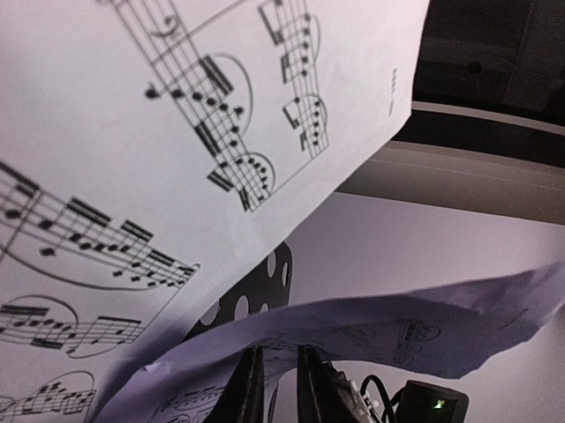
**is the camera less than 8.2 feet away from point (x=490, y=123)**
yes

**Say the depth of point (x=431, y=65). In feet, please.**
about 5.8 feet

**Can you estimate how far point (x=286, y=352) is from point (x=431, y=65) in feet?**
about 7.3 feet

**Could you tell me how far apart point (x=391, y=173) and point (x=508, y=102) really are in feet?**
about 3.9 feet

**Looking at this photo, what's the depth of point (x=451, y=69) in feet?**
about 5.6 feet

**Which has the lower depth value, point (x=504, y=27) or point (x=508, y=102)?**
point (x=504, y=27)

